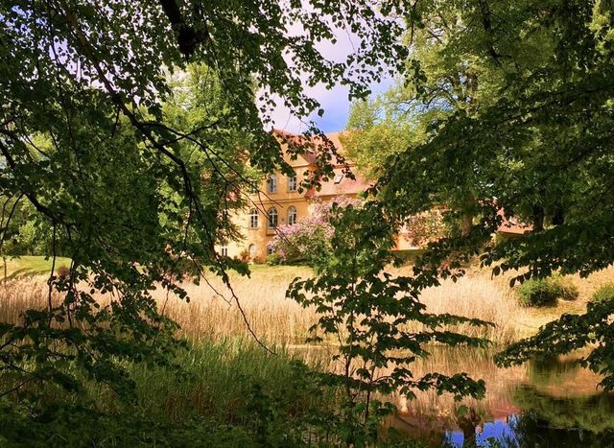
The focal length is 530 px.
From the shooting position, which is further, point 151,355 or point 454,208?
point 454,208

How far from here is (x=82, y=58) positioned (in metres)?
4.16

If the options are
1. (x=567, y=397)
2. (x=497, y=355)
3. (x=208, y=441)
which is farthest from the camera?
(x=567, y=397)

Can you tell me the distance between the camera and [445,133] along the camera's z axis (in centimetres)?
353

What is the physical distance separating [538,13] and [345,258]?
11.0 ft

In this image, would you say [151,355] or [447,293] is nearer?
[151,355]

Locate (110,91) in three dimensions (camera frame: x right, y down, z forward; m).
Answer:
(-0.94, -0.63, 2.56)

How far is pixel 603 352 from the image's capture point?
3.89 m

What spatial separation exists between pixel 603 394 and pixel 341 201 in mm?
20913

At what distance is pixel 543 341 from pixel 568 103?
7.26 ft

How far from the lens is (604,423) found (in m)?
6.40

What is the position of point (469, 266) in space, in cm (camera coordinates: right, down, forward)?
(662, 172, 2175)

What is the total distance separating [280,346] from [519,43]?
5569 mm

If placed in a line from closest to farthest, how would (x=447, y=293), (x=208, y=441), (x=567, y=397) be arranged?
1. (x=208, y=441)
2. (x=567, y=397)
3. (x=447, y=293)

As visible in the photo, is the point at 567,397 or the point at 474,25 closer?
the point at 474,25

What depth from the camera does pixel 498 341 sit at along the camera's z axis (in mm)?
11734

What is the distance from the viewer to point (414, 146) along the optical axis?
389 centimetres

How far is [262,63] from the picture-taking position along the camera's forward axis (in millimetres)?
4645

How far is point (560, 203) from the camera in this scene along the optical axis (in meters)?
4.20

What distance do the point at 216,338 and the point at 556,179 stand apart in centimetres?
704

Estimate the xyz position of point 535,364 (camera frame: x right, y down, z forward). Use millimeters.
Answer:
(4323, 2646, 10094)

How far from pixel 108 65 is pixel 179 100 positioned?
22.2 m

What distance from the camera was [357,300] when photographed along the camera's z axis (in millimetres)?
3670
